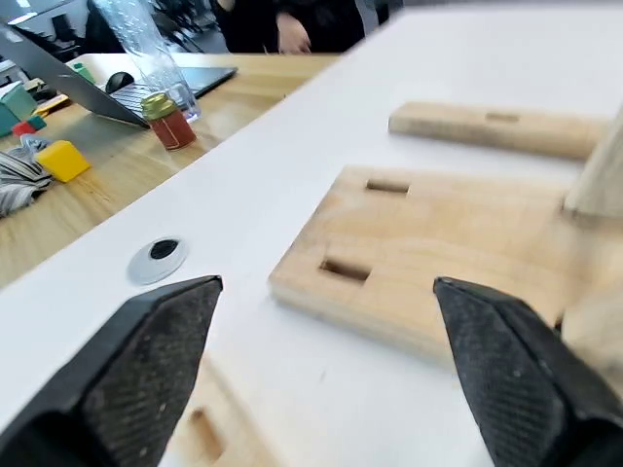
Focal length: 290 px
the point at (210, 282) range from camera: 3.7 inches
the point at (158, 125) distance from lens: 17.1 inches
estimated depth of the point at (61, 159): 17.5 inches
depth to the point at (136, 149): 19.2 inches
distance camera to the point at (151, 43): 17.4 inches
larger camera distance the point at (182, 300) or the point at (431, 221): the point at (431, 221)
